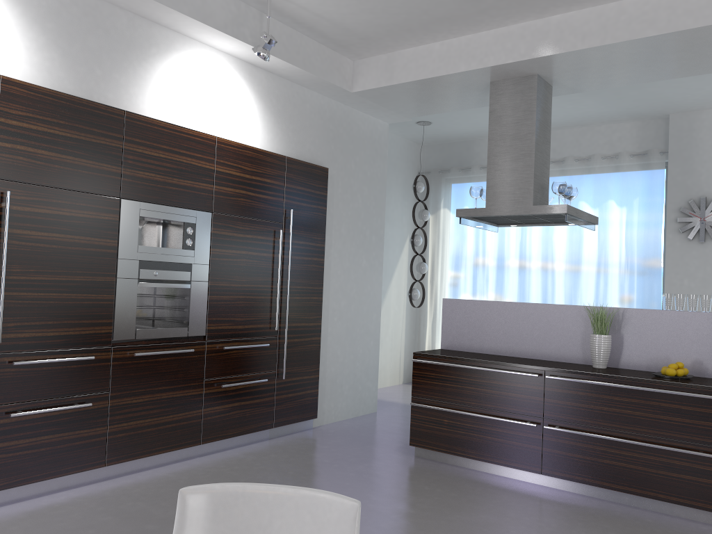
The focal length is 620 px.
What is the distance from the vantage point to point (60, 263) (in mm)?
3837

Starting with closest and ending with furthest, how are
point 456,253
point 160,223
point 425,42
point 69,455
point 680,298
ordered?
point 69,455 < point 680,298 < point 160,223 < point 425,42 < point 456,253

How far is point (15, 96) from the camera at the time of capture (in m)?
3.60

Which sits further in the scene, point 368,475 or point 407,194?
point 407,194

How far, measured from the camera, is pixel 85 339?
13.0ft

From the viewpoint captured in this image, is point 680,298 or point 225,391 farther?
point 225,391

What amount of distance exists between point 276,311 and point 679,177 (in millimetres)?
4854

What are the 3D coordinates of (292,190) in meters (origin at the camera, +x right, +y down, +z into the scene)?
(-0.57, -0.69, 5.54)

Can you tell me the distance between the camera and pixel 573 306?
15.7 feet

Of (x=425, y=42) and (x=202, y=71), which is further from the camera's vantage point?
(x=425, y=42)

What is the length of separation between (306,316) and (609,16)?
11.4ft

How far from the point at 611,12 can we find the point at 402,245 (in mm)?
4749

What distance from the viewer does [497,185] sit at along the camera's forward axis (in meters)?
5.27

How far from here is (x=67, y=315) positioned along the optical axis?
388 cm

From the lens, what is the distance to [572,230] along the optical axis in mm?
7720

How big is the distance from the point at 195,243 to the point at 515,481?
9.70 feet

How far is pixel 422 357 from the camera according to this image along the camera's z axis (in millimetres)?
5012

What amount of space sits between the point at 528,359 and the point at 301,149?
2.74m

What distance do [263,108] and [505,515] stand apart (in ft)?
12.1

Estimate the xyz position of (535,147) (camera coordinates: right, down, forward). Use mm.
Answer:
(1481, -986, 5101)

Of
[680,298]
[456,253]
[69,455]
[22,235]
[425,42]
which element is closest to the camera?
[22,235]

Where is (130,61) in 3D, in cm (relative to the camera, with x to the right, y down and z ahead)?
(-156, -142, 427)

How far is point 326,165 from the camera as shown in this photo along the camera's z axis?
6.01m
